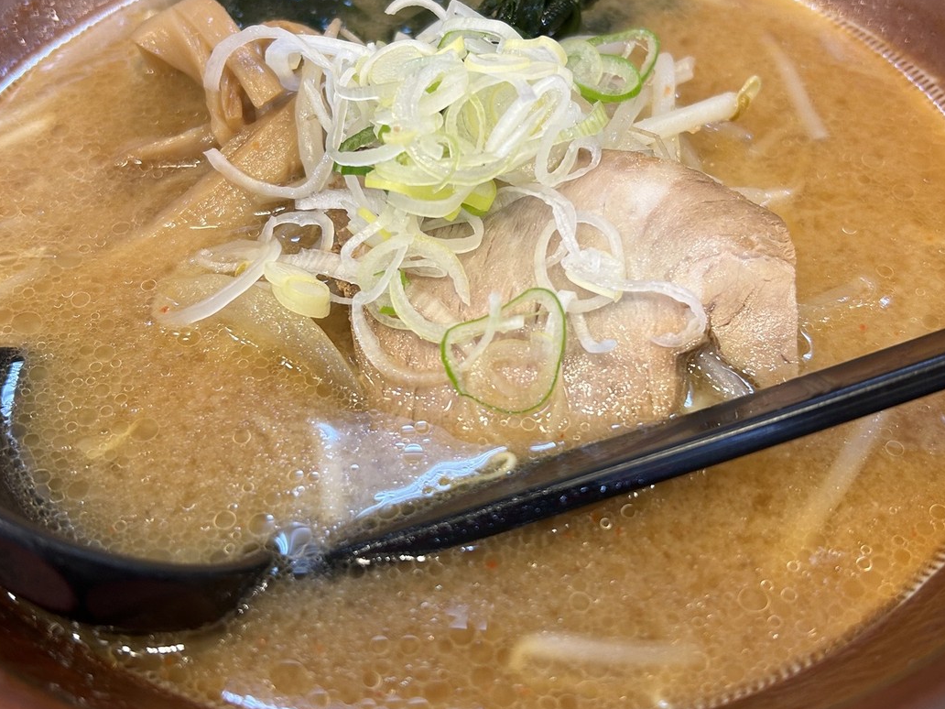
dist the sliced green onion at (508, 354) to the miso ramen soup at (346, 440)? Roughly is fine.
3 cm
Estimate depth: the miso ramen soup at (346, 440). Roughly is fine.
18 cm
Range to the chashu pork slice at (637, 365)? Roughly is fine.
18 cm
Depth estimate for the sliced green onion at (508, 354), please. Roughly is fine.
18 cm
